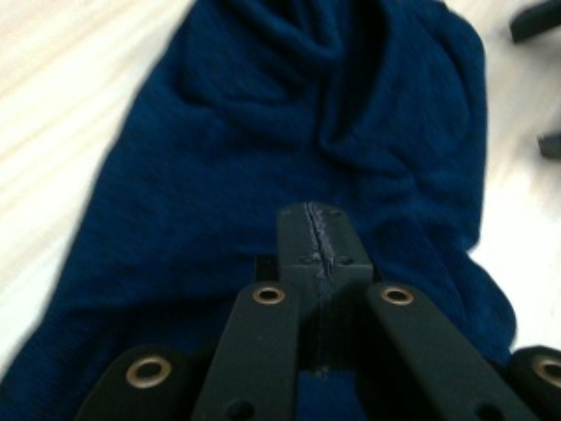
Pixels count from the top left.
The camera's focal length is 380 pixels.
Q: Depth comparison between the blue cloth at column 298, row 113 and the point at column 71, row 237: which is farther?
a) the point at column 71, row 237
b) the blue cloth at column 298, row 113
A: b)
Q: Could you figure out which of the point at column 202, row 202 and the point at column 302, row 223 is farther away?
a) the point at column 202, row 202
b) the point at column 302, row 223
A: a)
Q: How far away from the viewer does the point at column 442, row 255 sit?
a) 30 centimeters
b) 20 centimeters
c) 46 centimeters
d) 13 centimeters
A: b)
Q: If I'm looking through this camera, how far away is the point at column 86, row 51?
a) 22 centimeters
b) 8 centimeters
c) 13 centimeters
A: a)
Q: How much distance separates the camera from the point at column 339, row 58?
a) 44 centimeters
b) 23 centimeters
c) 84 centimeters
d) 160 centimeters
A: b)
